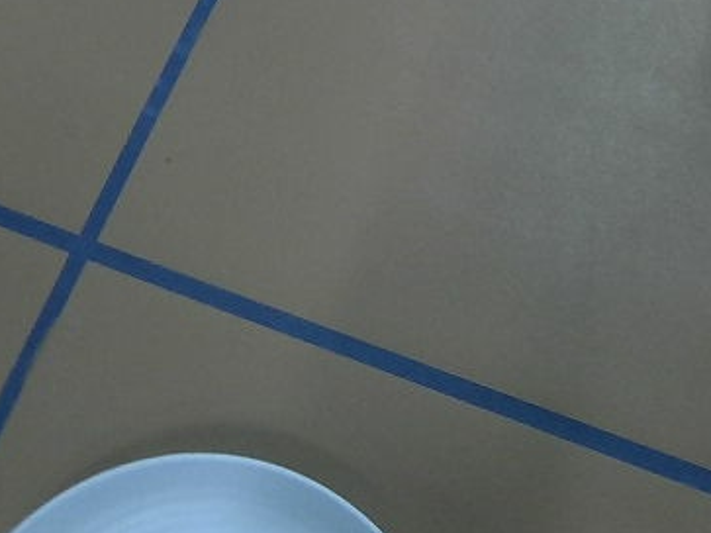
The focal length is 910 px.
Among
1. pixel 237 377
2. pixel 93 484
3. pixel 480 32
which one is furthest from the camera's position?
pixel 480 32

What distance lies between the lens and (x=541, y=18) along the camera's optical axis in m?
0.465

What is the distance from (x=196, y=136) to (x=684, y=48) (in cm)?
25.4

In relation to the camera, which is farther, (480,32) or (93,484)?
(480,32)

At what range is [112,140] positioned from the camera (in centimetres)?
47.3

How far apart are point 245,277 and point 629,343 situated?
7.32 inches

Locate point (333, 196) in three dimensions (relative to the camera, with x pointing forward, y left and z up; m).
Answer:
(0.452, 0.011, 0.035)

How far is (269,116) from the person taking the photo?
46.7 cm

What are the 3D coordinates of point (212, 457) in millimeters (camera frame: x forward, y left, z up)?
(401, 62, -83)

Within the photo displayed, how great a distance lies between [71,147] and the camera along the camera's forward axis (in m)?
0.474

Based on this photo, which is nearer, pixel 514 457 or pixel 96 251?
pixel 514 457

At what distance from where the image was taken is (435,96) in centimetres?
46.0

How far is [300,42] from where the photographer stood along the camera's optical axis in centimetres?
47.6

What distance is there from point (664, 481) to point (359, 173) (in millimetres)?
204

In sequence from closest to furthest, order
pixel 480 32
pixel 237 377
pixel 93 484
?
pixel 93 484
pixel 237 377
pixel 480 32

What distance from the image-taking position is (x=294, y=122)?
0.465 metres

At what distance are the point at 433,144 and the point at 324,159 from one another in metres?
0.056

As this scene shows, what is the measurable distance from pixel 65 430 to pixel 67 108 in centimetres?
16.6

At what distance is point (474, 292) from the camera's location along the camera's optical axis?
1.416 ft

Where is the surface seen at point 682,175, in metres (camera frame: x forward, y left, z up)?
(0.435, -0.160, 0.045)

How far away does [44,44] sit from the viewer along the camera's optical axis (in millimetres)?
492

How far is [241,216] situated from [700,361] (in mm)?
230
